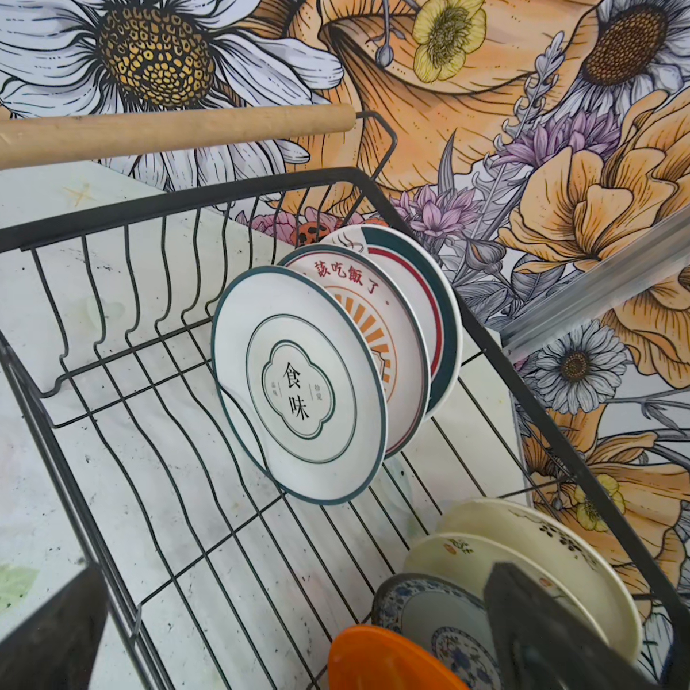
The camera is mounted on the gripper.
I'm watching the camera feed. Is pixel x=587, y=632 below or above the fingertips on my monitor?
below
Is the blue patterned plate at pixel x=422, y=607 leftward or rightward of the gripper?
right
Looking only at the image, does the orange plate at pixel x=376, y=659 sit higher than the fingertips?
no
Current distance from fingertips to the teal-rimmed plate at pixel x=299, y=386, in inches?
about 8.4 inches
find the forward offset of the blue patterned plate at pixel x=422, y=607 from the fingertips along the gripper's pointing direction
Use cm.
about 12.4 centimeters
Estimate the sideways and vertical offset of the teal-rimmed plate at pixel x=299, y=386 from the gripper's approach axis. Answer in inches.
0.2 inches to the right; 2.5 inches down
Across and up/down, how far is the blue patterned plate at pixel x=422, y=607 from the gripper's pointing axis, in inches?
3.8 inches to the right; 7.9 inches down
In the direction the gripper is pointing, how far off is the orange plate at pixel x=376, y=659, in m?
about 0.084 meters
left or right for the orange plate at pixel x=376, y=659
right
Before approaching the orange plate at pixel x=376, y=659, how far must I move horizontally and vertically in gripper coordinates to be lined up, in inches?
2.1 inches to the right; 7.4 inches down
